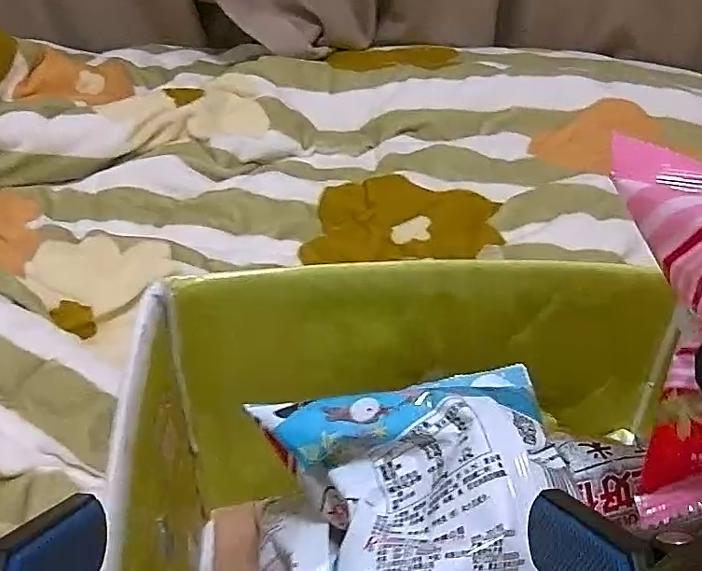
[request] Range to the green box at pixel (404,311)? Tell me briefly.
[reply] Close to 298 mm.
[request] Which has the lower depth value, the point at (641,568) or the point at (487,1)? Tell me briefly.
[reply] Should be the point at (641,568).
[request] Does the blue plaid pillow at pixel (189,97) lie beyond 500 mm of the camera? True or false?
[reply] I don't see a blue plaid pillow.
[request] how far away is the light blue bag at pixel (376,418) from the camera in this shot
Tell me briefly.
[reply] I'd estimate 208 mm.
